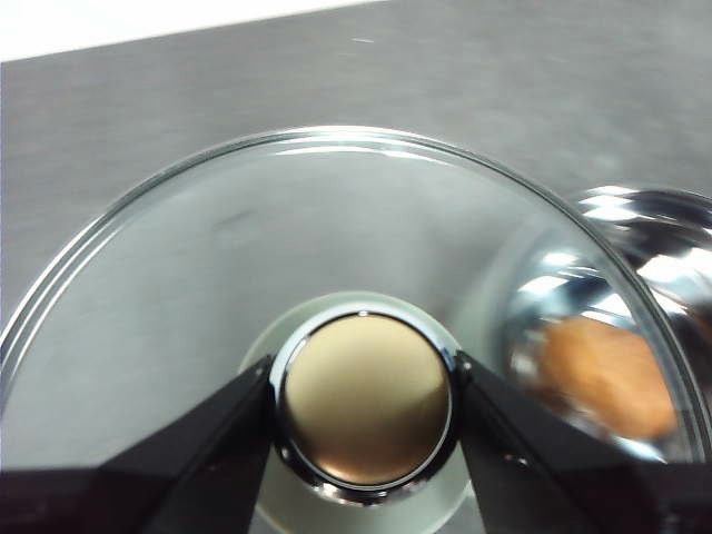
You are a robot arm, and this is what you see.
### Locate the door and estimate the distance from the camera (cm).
can't see any door

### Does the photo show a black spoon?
no

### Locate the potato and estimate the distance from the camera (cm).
(606, 376), 31.3 cm

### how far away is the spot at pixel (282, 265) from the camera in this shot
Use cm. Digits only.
44.6

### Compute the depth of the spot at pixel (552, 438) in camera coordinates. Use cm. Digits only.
8.7

